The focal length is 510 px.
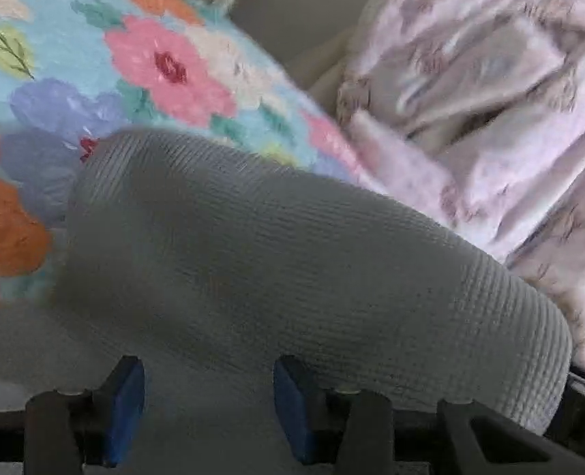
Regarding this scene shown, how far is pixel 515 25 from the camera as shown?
832mm

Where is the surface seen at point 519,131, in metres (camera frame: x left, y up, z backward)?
(-0.388, 0.177, -0.787)

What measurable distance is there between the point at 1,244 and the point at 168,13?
449mm

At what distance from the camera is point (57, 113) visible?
0.314m

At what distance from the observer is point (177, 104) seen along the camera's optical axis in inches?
17.92

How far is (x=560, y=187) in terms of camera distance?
2.656ft

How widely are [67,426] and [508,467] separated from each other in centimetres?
7.5

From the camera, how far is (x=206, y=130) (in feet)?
1.523

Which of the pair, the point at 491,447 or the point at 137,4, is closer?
the point at 491,447

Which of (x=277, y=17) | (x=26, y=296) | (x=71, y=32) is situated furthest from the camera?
(x=277, y=17)

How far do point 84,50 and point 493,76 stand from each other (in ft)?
2.283

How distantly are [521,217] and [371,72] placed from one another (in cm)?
38.9

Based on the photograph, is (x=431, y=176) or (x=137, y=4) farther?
(x=431, y=176)

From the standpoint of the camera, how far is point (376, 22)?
0.923m

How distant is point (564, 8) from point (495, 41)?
209mm

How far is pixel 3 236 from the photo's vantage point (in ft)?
0.727

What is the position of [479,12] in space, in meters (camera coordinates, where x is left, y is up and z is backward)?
(-0.375, 0.427, -0.870)

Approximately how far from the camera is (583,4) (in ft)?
2.767

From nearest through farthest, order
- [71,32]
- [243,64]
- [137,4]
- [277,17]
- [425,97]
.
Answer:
[71,32]
[137,4]
[243,64]
[425,97]
[277,17]

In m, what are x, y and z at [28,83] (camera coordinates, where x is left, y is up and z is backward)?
(0.178, 0.109, -0.307)

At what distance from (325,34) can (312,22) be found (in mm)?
46

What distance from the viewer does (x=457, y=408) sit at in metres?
0.093
